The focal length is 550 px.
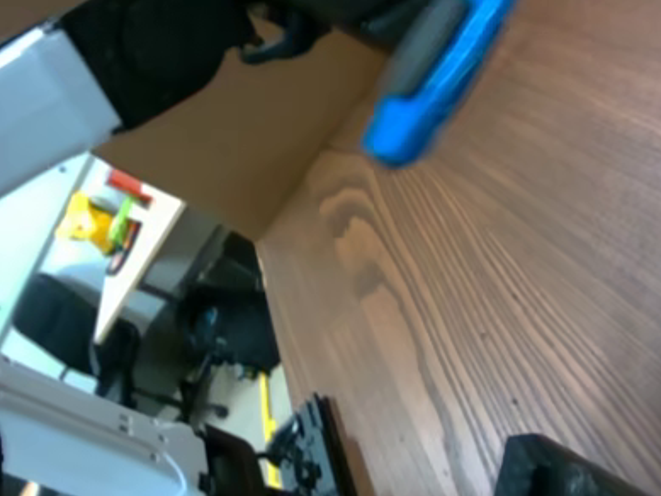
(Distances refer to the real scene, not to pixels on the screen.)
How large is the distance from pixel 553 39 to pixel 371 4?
1.383ft

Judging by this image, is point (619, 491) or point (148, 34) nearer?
point (619, 491)

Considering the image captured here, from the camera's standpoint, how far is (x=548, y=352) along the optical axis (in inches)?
15.68

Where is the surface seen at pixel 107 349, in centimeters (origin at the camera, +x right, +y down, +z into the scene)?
(-98.1, 44.5, 231.7)

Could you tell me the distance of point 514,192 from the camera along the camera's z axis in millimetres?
490

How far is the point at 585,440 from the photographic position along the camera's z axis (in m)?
0.35

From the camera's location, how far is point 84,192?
2323mm

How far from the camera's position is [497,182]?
0.51 meters

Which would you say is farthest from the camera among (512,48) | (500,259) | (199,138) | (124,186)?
(124,186)

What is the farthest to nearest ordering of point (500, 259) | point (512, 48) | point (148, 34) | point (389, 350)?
point (512, 48), point (389, 350), point (500, 259), point (148, 34)

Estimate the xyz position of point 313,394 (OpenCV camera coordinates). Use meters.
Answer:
(-0.019, 0.152, 0.570)

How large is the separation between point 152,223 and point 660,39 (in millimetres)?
1927

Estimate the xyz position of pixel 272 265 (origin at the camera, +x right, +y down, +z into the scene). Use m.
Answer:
(-0.089, 0.027, 0.831)

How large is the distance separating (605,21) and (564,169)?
0.453 feet

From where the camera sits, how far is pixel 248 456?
0.43 metres

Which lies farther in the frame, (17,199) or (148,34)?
(17,199)

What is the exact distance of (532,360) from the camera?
15.95 inches

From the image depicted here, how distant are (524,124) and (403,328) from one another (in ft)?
0.70

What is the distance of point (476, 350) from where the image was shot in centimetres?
44.9

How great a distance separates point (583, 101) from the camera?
47.1 centimetres

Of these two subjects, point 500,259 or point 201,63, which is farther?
point 500,259

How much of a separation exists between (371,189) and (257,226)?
10.84 inches

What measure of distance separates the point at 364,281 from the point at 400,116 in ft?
1.59
